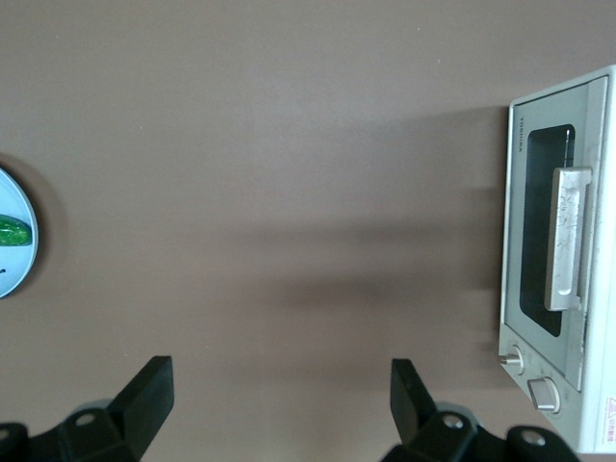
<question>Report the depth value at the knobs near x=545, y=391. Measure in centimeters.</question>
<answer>40.3 cm</answer>
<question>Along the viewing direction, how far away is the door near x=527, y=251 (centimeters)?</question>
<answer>45.0 cm</answer>
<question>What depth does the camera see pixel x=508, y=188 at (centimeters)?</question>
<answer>49.1 cm</answer>
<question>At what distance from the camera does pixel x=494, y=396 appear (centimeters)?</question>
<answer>57.4 cm</answer>
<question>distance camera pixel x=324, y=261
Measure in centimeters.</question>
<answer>54.7 cm</answer>
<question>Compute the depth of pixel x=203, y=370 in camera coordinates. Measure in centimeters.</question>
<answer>58.4 cm</answer>
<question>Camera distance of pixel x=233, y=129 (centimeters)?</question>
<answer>52.0 cm</answer>
